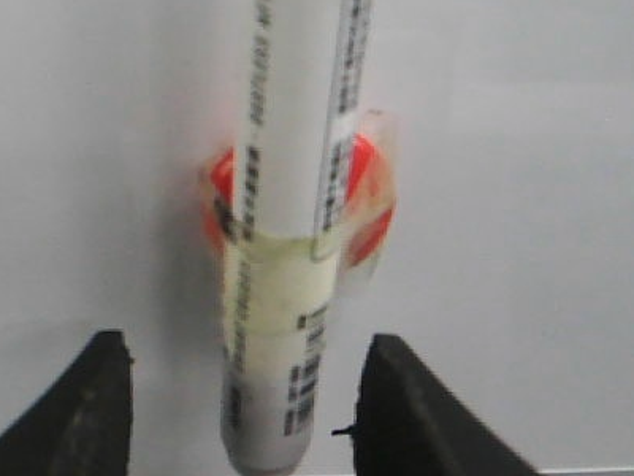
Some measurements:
Compare the depth of point (68, 83) and point (427, 213). Which is farther?
Answer:
Point (427, 213)
Looking at this photo, is point (313, 445) farther from the camera than point (481, 40)?
Answer:
Yes
Say how far point (427, 213) is from point (449, 37). A rough figure will do.
Answer:
3 cm
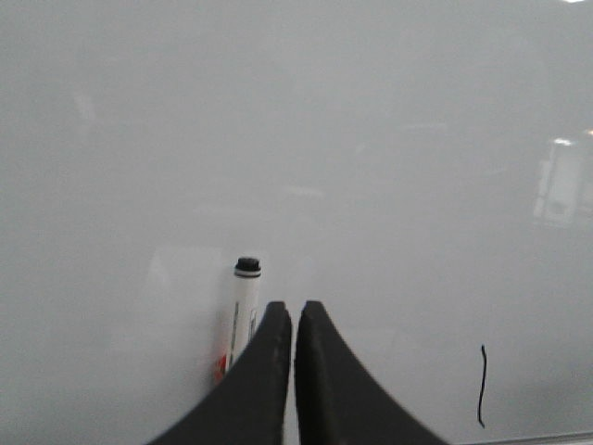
Looking at this photo, is point (118, 269) farther from the camera than point (407, 169)?
Answer:
No
Say how far point (118, 269) is from point (46, 422). A rough figure will do.
Answer:
9 cm
